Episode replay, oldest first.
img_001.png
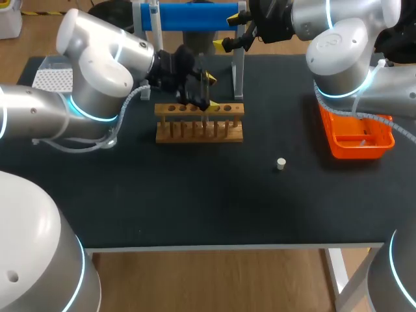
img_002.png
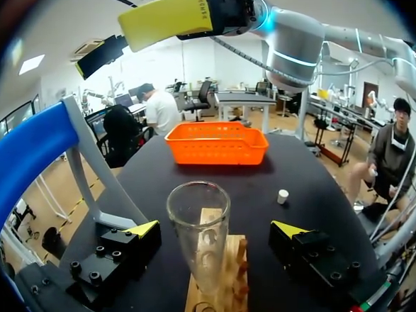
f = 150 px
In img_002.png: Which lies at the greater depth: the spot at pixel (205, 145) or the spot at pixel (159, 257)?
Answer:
My answer is the spot at pixel (205, 145).
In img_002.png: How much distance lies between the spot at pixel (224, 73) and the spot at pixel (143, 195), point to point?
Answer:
Looks like 505 cm.
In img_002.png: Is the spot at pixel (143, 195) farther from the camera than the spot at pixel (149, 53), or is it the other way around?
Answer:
Probably the spot at pixel (149, 53).
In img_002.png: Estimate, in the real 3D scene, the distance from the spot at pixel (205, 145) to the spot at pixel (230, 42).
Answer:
I get 521 cm.
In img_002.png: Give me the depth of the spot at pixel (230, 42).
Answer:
The camera is 392 cm from the spot at pixel (230, 42).
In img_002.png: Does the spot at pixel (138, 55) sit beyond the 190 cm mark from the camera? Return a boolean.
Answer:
true
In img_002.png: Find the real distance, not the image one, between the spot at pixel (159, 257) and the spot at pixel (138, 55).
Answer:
My estimate is 630 cm.
